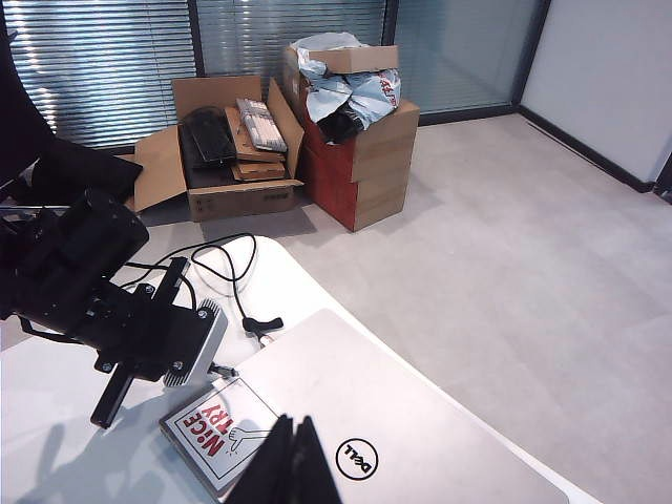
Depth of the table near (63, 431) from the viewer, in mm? The table near (63, 431) has a depth from the camera of 467 mm.
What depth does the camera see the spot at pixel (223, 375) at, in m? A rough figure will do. Seen from the camera, the spot at pixel (223, 375) lies at a depth of 0.50 m.
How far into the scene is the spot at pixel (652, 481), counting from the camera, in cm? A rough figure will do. From the lens, the spot at pixel (652, 481) is about 116 cm away.
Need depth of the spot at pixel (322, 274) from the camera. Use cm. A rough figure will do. Seen from the camera, the spot at pixel (322, 274) lies at a depth of 167 cm.
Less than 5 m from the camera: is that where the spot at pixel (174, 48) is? Yep
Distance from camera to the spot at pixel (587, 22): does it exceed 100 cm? Yep
